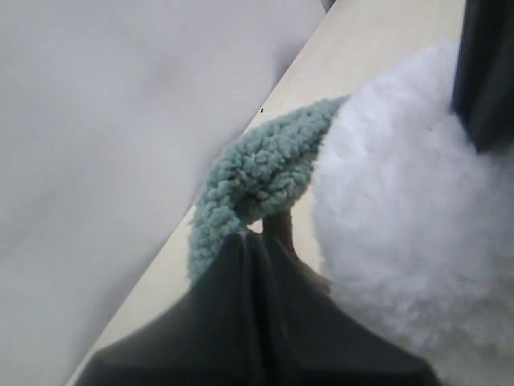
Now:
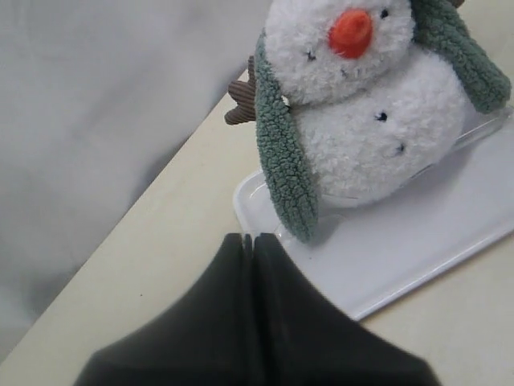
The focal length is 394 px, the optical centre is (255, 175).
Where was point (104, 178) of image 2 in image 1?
[17, 325]
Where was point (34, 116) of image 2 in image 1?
out of view
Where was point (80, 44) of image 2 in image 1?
out of view
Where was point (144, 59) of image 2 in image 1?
[79, 137]
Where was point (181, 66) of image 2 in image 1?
[137, 140]
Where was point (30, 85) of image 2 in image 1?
out of view
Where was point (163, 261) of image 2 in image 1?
out of view
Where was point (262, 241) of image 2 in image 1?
on the gripper
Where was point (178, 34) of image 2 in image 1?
[131, 97]
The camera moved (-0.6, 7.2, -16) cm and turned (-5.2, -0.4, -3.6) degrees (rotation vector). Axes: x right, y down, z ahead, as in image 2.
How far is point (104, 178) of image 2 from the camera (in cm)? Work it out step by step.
Same point in image 1: (17, 325)
Lens distortion: small
Without the rotation = (17, 325) rotated by (5.2, 0.4, 3.6) degrees = (20, 270)
Disparity in y = 270 − 178 = 92 px
Pixels from centre = 270 − 175 = 95 px
Depth = (focal length × move down − pixels from centre × move ahead) ÷ disparity = (394 × 7.2 − 95 × (-16)) ÷ 92 = (2836.8 − (-1520)) ÷ 92 = 4356.8 ÷ 92 = 47.4 cm
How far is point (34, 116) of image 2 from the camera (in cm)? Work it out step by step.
Same point in image 1: out of view, so can't triangulate
Depth by eye ≈ 41.1 cm
